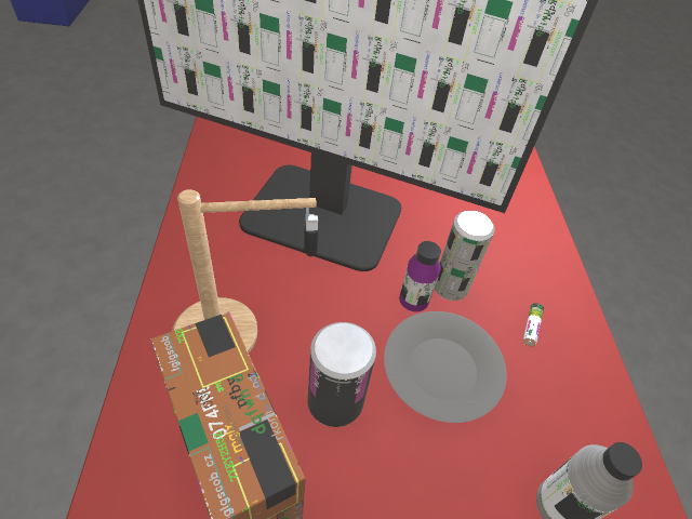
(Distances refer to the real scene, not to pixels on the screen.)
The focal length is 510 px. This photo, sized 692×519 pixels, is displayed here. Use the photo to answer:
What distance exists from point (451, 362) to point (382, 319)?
0.357ft

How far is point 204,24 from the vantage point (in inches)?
24.95

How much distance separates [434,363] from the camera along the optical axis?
64.0 cm

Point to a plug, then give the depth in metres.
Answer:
[311, 236], 0.528 metres

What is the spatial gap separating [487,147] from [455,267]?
159 millimetres

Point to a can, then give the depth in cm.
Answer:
(340,373), 49.1 cm

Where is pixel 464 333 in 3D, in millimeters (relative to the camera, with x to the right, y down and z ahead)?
(159, 99, 665)

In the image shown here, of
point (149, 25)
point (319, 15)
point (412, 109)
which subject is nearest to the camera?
point (319, 15)

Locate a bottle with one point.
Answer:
(421, 277)

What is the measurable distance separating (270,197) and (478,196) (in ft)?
1.073

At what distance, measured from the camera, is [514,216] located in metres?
0.843

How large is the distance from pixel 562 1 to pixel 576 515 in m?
0.500

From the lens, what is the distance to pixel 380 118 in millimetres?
635

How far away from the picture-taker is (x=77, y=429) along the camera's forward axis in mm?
1332

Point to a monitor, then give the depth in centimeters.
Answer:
[369,98], 62.2 centimeters

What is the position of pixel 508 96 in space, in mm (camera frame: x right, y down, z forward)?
(183, -182, 554)

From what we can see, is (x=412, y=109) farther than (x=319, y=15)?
Yes

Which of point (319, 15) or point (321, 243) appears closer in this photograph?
point (319, 15)

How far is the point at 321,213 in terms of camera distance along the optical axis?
0.793m

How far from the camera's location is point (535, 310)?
69.1 cm

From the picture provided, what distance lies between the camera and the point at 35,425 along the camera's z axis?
1333 mm
